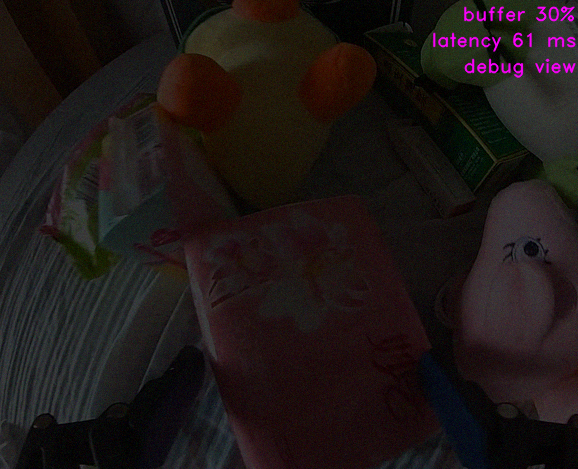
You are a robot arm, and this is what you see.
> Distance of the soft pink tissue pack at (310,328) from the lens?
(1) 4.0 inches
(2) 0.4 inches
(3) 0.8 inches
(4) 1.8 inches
1
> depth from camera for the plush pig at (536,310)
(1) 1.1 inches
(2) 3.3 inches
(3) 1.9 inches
2
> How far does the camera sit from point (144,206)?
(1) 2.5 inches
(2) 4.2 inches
2
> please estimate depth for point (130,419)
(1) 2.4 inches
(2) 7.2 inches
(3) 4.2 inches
1
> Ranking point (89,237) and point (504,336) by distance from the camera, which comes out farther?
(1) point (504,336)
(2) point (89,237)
2
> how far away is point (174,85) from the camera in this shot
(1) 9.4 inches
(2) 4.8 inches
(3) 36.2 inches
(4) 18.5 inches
2
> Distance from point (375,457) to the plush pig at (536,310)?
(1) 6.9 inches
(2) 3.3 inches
2
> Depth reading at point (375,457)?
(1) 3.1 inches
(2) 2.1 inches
1
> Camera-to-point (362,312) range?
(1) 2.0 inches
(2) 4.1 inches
2
